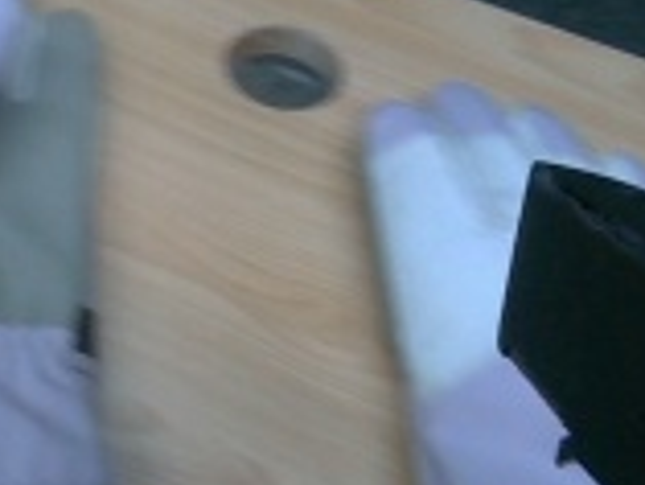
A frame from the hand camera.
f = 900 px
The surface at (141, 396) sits 28.1 cm from the camera.
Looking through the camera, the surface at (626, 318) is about 8.7 cm away.
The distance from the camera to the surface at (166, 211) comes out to 32.2 cm.
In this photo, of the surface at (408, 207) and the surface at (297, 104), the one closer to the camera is the surface at (408, 207).
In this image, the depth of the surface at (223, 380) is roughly 29.1 cm.
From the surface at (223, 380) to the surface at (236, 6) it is 18.1 cm.
